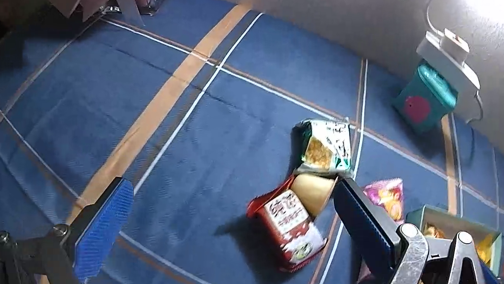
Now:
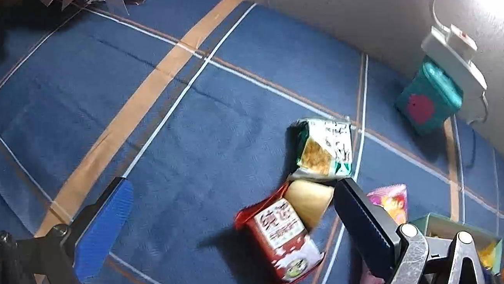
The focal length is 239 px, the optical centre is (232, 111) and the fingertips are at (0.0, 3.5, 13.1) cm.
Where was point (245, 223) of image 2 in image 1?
[256, 212]
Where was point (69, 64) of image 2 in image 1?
[89, 72]
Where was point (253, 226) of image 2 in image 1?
[263, 214]
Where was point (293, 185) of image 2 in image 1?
[298, 178]
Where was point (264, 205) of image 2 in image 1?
[273, 195]
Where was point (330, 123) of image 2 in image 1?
[331, 123]
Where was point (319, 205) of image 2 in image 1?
[321, 195]
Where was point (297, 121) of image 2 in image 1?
[301, 122]
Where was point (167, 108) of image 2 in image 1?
[185, 112]
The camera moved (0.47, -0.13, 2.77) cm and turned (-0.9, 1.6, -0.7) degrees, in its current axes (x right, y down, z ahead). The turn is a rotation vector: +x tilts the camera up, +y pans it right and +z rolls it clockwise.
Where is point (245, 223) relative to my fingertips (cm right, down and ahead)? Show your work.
Same point in image 1: (256, 212)
Lens distortion: too large to triangulate
Estimated depth ≈ 16.2 cm
Right of the camera ≈ 1.0 cm
Down from the camera ≈ 8.3 cm
From the fingertips = (right, down, depth) - fingertips = (1.0, 8.3, 16.2) - (0.0, 3.5, 13.1) = (1.0, 4.8, 3.1) cm
Between the fingers? no
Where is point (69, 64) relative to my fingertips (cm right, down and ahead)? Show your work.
Same point in image 1: (89, 72)
Lens distortion: too large to triangulate
Estimated depth ≈ 23.9 cm
Right of the camera ≈ -20.0 cm
Down from the camera ≈ -5.7 cm
From the fingertips = (right, down, depth) - fingertips = (-20.0, -5.7, 23.9) - (0.0, 3.5, 13.1) = (-20.0, -9.2, 10.8) cm
Between the fingers? no
